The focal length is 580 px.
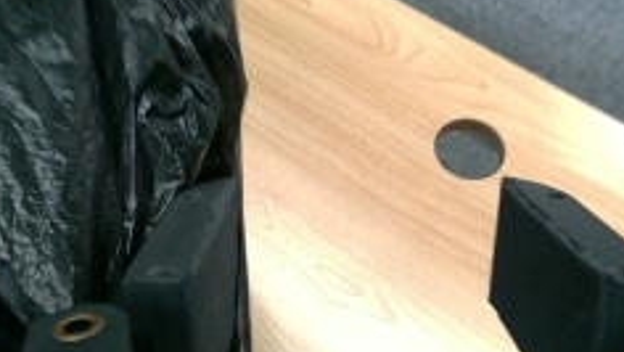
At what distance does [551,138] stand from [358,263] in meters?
0.169

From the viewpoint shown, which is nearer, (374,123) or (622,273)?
(622,273)

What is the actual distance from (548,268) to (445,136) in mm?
343

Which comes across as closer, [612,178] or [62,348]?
[62,348]

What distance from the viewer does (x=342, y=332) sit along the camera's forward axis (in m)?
0.350

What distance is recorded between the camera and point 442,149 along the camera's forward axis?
1.352 ft

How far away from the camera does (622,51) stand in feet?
4.050

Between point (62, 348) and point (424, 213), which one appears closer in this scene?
point (62, 348)

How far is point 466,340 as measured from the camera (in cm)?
34.7

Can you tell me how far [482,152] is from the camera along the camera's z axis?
0.410 meters

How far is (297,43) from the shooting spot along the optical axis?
0.454 m

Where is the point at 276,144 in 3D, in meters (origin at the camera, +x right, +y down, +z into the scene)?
(-0.025, -0.022, 0.412)

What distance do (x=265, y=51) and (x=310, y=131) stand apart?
81 mm

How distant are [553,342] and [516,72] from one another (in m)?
0.392

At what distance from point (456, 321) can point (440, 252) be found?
45 mm

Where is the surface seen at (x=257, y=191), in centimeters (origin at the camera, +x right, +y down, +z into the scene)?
(-3.7, 1.1, 39.5)

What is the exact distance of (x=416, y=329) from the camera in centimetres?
35.0

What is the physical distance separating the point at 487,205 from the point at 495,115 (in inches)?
2.92

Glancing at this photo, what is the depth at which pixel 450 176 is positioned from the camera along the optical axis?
1.307 feet

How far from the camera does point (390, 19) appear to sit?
0.464 metres

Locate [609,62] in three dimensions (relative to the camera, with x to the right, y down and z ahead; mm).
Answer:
(635, -242, 1223)
